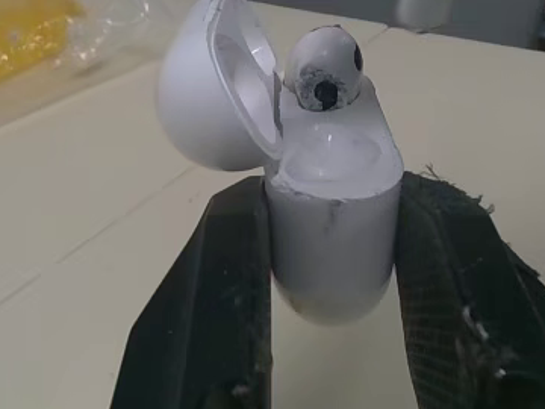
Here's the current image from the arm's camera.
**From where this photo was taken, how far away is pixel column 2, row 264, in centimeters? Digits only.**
31.1

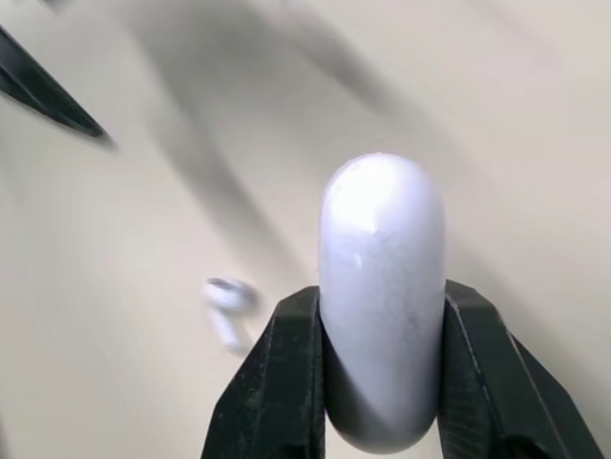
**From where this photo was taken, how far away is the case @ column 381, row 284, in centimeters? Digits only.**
6.9

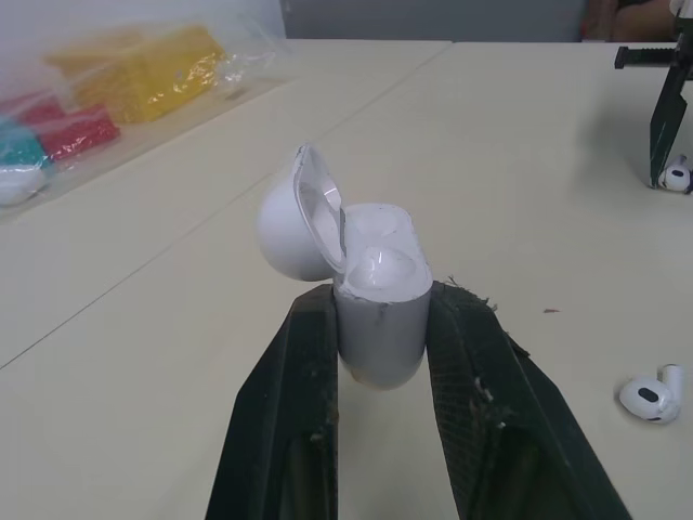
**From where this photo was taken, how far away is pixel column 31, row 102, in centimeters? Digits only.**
41.5

